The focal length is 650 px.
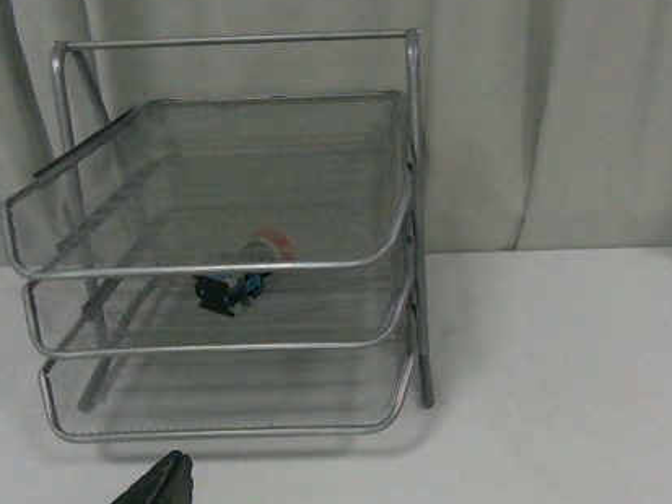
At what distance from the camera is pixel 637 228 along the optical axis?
69.9 cm

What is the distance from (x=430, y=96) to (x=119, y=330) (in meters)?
0.372

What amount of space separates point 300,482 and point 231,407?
10.4cm

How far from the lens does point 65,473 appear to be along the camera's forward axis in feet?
1.525

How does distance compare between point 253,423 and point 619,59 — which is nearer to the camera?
point 253,423

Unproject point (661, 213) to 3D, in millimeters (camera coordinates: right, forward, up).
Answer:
(354, 688, 42)

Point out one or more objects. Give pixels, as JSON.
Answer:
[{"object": "rack", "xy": [414, 207]}]

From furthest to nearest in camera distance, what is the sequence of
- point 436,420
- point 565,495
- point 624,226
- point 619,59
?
point 624,226 → point 619,59 → point 436,420 → point 565,495

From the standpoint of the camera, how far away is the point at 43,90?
656mm

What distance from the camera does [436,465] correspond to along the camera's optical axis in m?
0.442

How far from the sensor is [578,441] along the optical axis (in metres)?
0.453

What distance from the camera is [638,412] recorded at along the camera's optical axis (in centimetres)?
47.5

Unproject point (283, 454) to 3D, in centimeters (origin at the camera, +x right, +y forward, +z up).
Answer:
(-3.8, 46.5, -14.8)

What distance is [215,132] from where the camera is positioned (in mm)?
675

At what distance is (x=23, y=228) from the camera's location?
433 millimetres

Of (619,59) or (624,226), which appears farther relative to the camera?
(624,226)

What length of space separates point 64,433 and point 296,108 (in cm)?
37.3

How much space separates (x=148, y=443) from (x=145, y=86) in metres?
0.355
